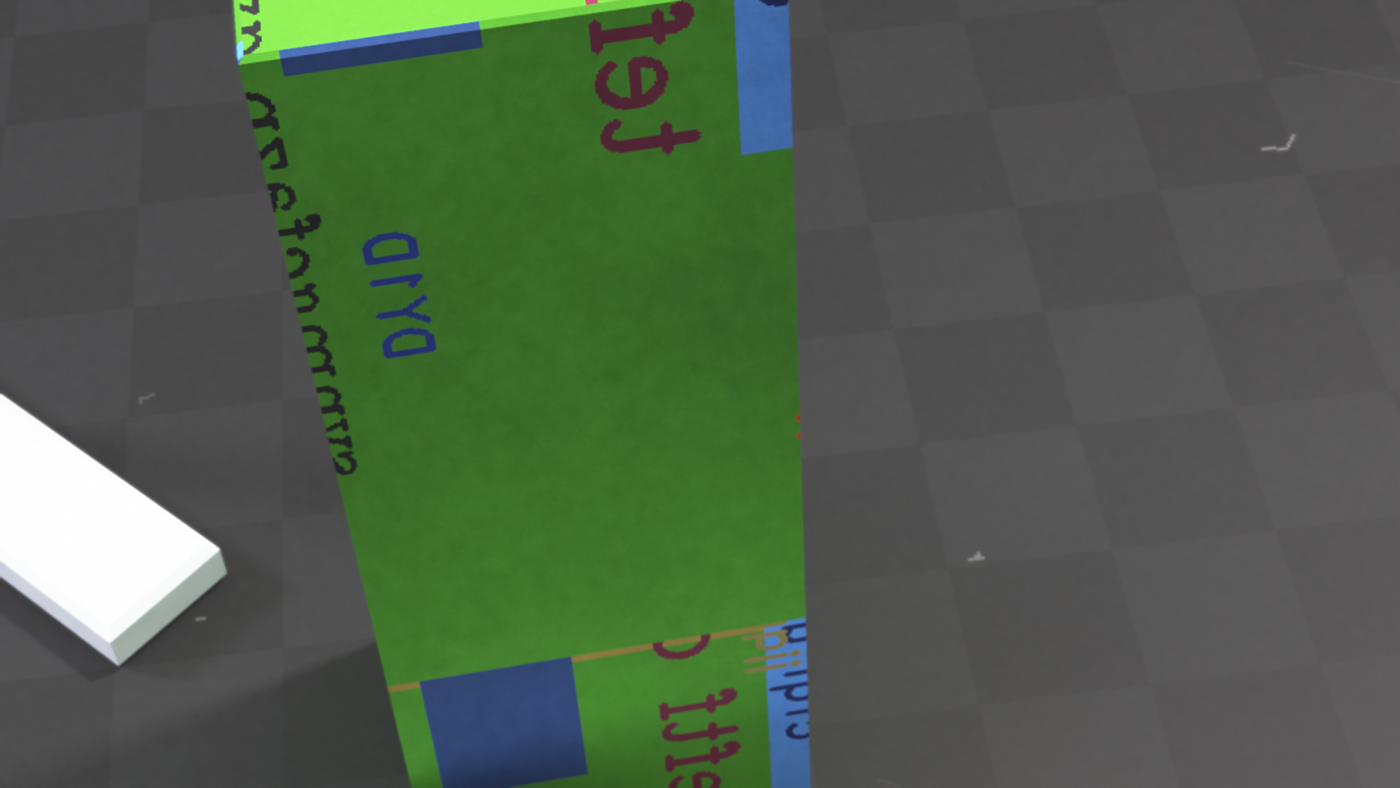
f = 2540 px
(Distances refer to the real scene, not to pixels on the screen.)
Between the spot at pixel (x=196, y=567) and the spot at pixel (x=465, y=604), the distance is 5.0 inches.
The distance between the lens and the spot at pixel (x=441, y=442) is 15.1 inches.
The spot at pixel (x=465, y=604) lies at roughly 16.2 inches from the camera.
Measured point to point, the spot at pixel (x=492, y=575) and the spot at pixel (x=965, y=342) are 7.4 inches apart.
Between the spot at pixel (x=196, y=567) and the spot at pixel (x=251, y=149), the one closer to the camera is the spot at pixel (x=196, y=567).
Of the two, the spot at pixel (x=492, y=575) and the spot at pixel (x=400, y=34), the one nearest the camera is the spot at pixel (x=400, y=34).
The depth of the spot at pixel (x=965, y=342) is 22.3 inches.
